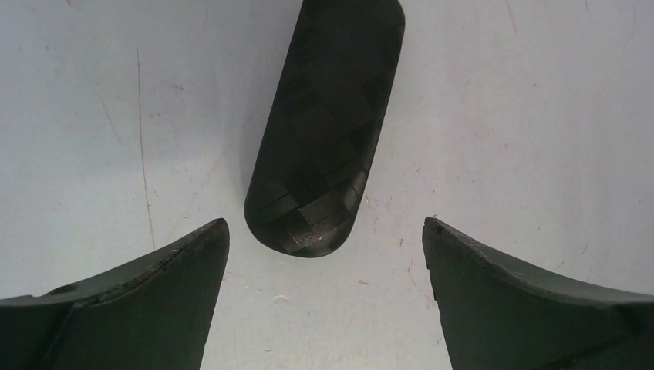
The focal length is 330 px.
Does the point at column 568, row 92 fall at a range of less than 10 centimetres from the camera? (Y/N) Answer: N
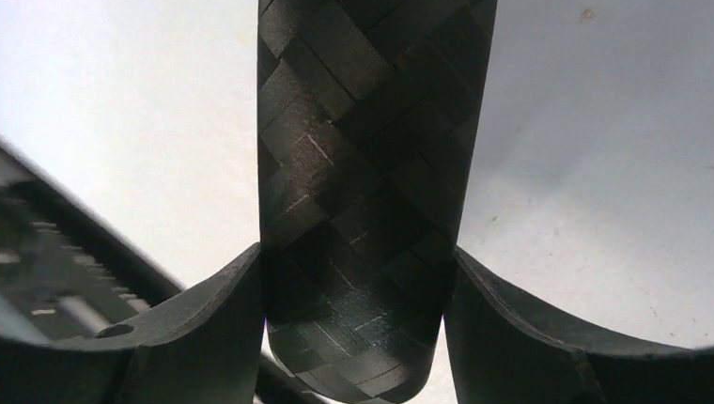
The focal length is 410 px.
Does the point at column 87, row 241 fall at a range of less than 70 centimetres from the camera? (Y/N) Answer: Y
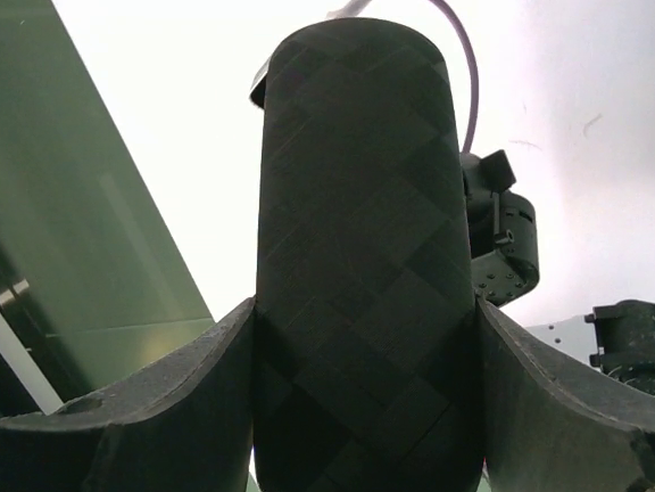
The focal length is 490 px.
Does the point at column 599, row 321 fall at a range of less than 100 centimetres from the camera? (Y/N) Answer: Y
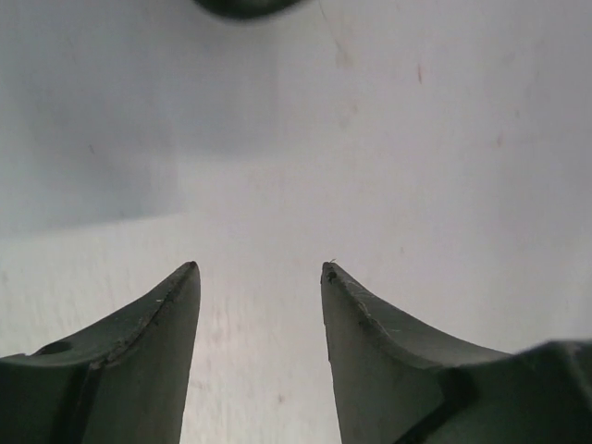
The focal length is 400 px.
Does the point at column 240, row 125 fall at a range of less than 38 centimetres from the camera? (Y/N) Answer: Y
